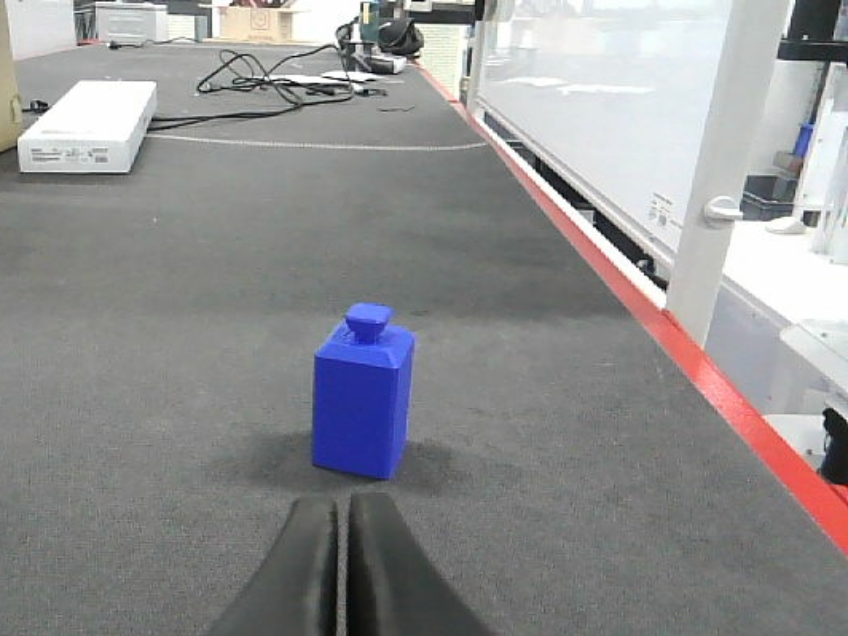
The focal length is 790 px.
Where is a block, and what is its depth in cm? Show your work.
Location: (365, 394)
Endpoints: (354, 474), (369, 304)
Size in pixels = sqrt((369 - 354)**2 + (474 - 304)**2) = 171 px
Actual size ~ 9.3 cm
Distance from the camera = focal length * actual size / size in pixels = 790 * 9.3 / 171 = 43.0 cm
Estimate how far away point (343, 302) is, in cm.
67.4
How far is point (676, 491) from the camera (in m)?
0.431
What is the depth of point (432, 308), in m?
0.669
